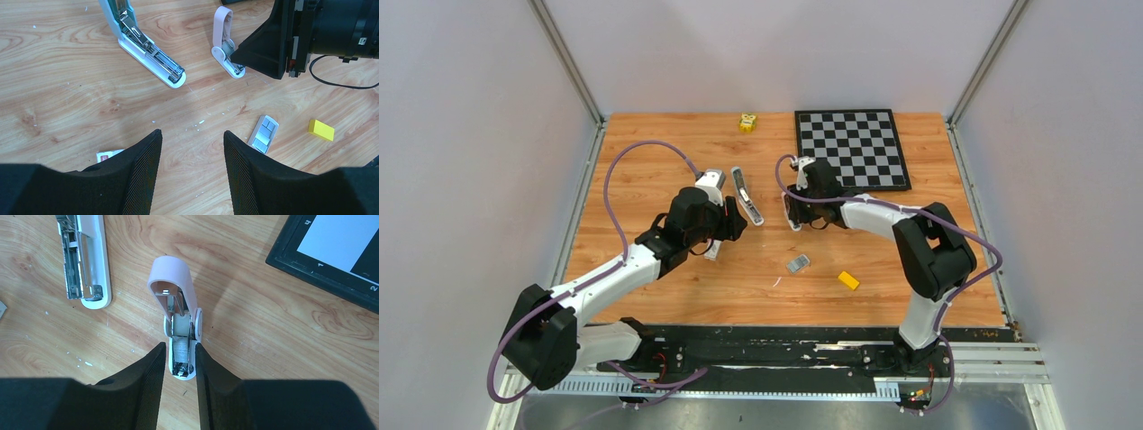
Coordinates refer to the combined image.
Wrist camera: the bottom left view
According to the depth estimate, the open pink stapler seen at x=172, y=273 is 0.099 m from the camera.
